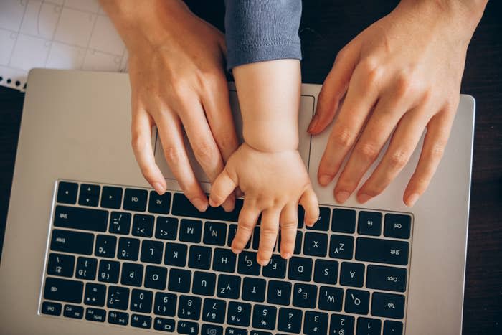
Say the depth of the spacebar at 209,212. Measure in millimetres.
=> ~393 mm
real length of the black key at 382,251 (millimetres)?
=> ~39 mm
How far is the black key at 382,251 from where the picture was taken (millimetres)?
=> ~382 mm
Not the pixel distance, the real one: how far is the black key at 382,251 from the spacebar at 209,212 (millimetres)?
=> ~134 mm
